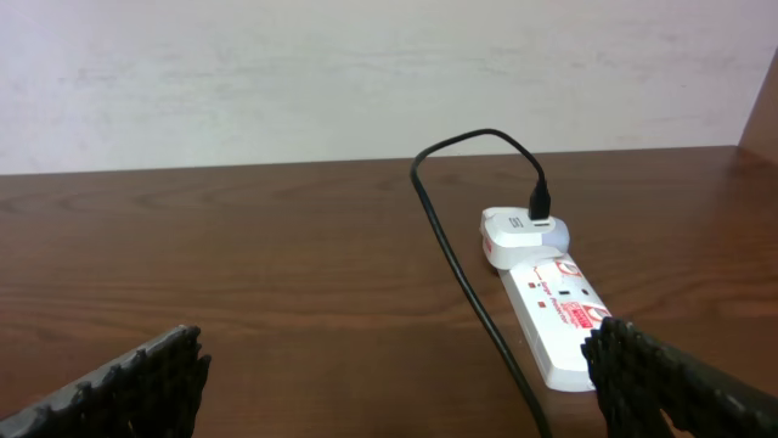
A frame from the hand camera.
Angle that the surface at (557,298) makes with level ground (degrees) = 7
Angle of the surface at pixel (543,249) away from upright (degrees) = 20
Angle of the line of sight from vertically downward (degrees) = 59
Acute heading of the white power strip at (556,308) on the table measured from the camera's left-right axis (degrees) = 82
